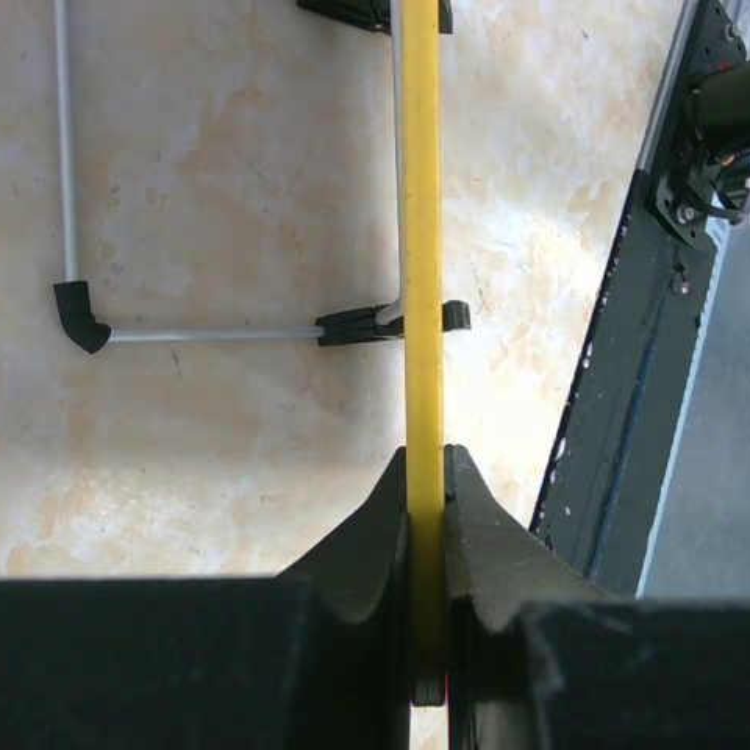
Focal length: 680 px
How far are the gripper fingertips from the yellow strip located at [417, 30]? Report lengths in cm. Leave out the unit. 8.6
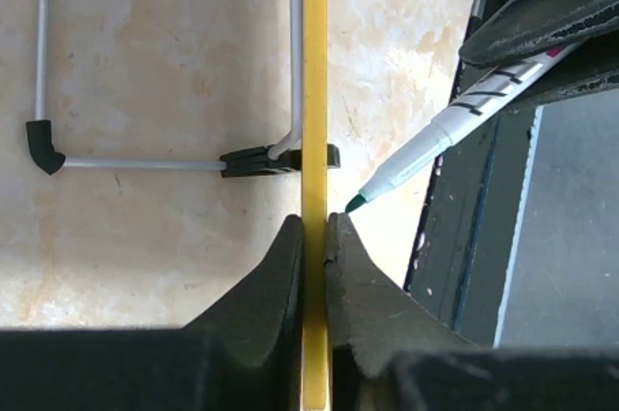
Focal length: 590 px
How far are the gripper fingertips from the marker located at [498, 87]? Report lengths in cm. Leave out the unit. 6.6
